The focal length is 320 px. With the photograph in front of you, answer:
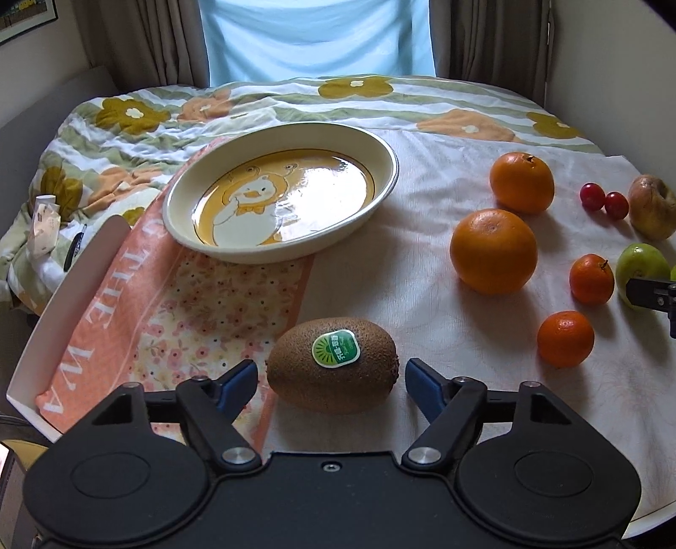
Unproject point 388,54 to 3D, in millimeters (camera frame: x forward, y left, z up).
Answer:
(1178, -274, 1153)

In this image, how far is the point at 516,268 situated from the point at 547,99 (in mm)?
1493

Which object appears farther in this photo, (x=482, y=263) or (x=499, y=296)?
(x=499, y=296)

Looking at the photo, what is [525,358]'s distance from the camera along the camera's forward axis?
15.8 centimetres

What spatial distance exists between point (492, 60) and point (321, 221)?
4.792ft

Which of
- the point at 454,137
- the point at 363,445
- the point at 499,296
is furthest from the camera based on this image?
the point at 454,137

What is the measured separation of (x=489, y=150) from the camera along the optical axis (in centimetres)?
29.7

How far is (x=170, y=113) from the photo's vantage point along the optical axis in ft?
3.242

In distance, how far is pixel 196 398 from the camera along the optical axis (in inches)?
3.34

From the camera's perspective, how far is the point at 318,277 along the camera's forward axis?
210 mm

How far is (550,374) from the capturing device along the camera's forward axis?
149 millimetres

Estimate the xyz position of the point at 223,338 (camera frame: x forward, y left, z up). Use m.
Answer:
(0.188, 0.067, -0.028)

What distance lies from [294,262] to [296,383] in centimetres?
10.4

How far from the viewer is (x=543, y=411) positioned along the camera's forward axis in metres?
0.078

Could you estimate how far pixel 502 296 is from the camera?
18.6 cm

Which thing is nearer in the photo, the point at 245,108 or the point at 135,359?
the point at 135,359

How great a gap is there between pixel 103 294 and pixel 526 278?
313mm

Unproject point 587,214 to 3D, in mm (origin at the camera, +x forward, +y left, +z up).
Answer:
(230, -255, 80)

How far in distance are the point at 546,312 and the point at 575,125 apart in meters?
1.292

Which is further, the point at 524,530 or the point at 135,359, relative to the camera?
the point at 135,359

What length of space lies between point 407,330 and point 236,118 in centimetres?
98.1

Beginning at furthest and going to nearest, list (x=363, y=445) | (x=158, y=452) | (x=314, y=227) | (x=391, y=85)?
(x=391, y=85) > (x=314, y=227) > (x=363, y=445) > (x=158, y=452)

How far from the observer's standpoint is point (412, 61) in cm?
119.8
